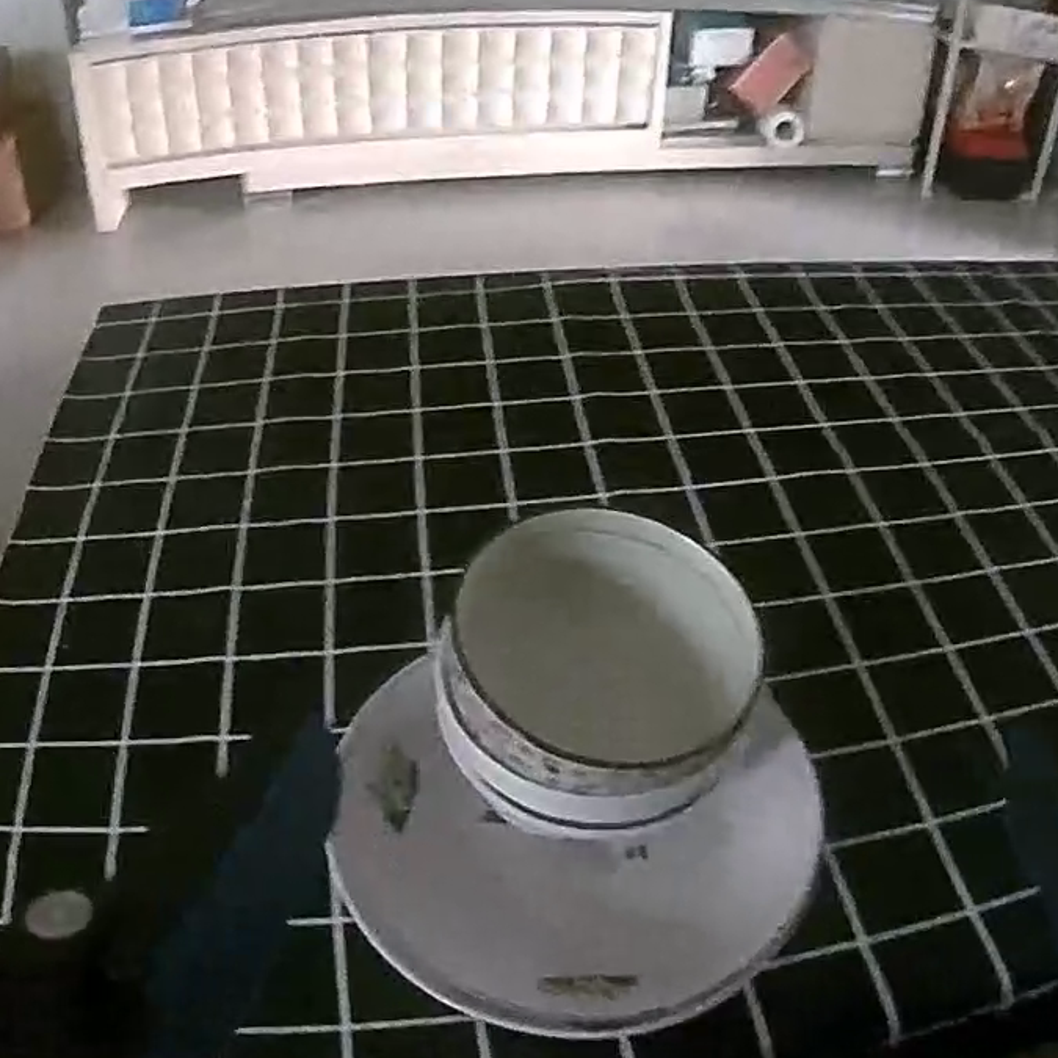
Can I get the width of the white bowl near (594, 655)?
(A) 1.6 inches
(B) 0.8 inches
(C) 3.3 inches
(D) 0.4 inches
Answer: C
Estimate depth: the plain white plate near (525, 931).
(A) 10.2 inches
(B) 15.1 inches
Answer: A
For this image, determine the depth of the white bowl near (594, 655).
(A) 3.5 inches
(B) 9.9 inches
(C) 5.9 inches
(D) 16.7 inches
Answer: B
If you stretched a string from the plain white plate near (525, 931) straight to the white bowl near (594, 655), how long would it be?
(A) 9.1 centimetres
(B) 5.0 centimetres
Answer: A
